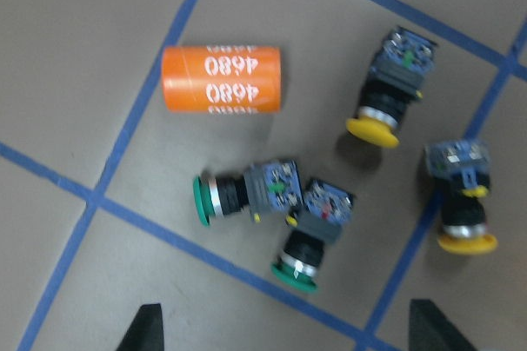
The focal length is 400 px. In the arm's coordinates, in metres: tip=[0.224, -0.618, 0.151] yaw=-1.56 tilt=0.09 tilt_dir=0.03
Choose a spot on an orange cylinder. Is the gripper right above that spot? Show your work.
Orange cylinder: at (218, 80)
Where the gripper would land: (269, 234)
Error right in the image ~ -0.033 m
Error up in the image ~ 0.113 m
Image right, in the arm's axes = (cos(yaw), sin(yaw)) = (cos(-1.56), sin(-1.56)) = (0.011, -1.000)
Image up, in the arm's axes = (-sin(yaw), cos(yaw)) = (1.000, 0.011)
Move = error right * image right + error up * image up = -0.033 * (0.011, -1.000) + 0.113 * (1.000, 0.011) = (0.113, 0.034) m
Goal = tip + move = (0.224, -0.618) + (0.113, 0.034) = (0.337, -0.584) m
Length of the move = sqrt(0.113**2 + 0.034**2) = 0.118 m
Lined up (within 0.02 m)? 0.118 >= 0.02, so no
